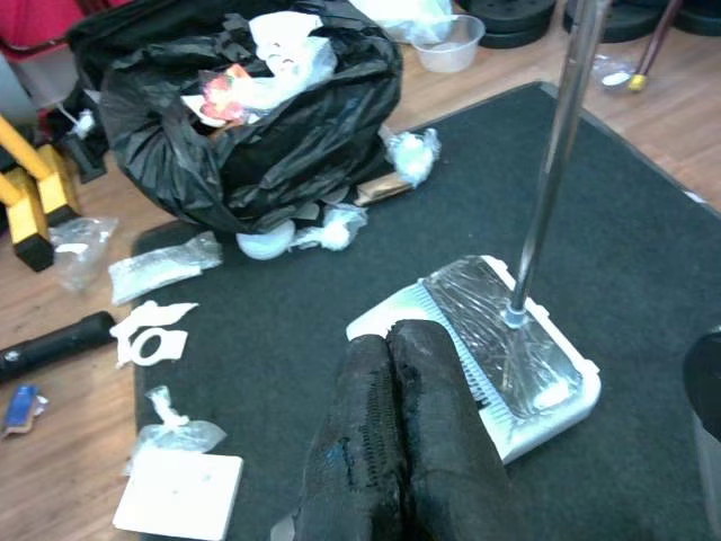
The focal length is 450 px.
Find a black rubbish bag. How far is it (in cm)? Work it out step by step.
Position in the image: (243, 179)
Edge pixels: (101, 116), (386, 116)
Span in the image = 386 − 101 = 285 px
Physical span ≈ 46.7 cm
Distance from the camera = focal length × physical span / span in the image = 450 × 46.7 / 285 = 73.7 cm
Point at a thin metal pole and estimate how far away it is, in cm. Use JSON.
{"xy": [589, 19], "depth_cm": 28.5}
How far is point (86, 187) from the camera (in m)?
1.06
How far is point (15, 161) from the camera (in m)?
1.04
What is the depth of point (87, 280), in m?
0.85
